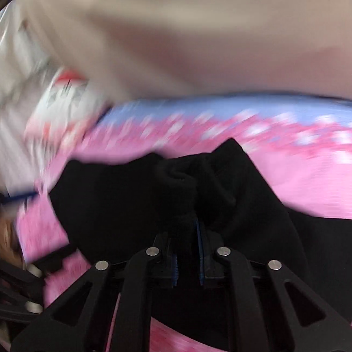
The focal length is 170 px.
<question>Camera distance of the spot at x=104, y=209? Measure in m.</question>
<answer>0.259</answer>
<question>the depth at the spot at x=284, y=178? Measure in m.</question>
<answer>0.206</answer>
<question>Where along the depth axis is the spot at x=307, y=165, counting from the camera? Measure in m.</question>
<answer>0.200</answer>
<question>Camera-to-spot at x=298, y=261 range? Measure in m.</question>
<answer>0.105</answer>
